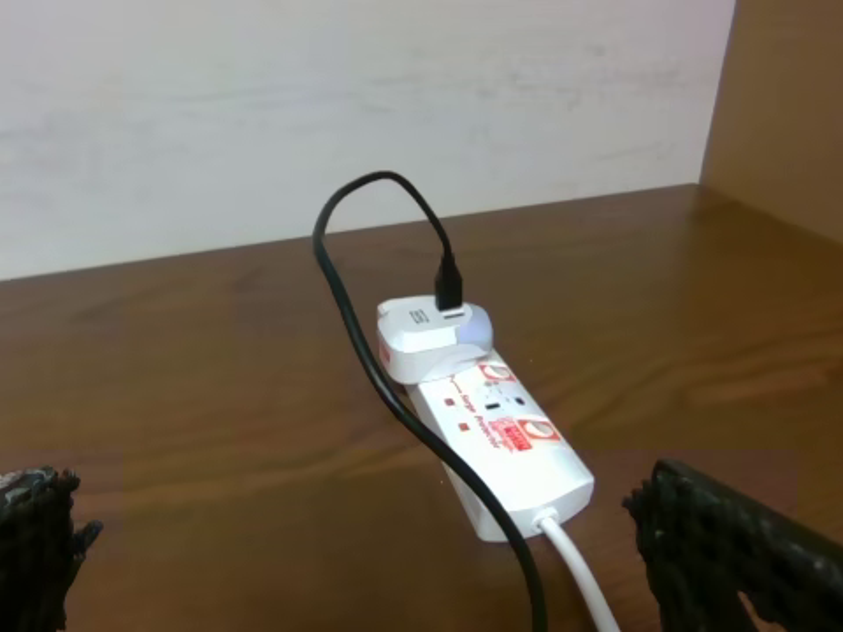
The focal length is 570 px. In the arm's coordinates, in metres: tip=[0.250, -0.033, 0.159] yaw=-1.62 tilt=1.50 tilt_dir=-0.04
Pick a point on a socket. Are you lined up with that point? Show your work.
Socket: pixel (490, 422)
Where the gripper would land if lowered straight down: below the image
Error right in the image ≈ 0.070 m
Error up in the image ≈ 0.184 m
Image right, in the arm's axes = (cos(yaw), sin(yaw)) = (cos(-1.62), sin(-1.62)) = (-0.049, -0.999)
Image up, in the arm's axes = (-sin(yaw), cos(yaw)) = (0.999, -0.049)
Move = error right · image right + error up · image up = 0.070 · (-0.049, -0.999) + 0.184 · (0.999, -0.049) = (0.180, -0.079) m
Goal = tip + move = (0.250, -0.033) + (0.180, -0.079) = (0.430, -0.112) m
Distance to move = √(0.180² + (-0.079)²) = 0.197 m
Lined up (within 0.02 m)? 0.197 ≥ 0.02, so no
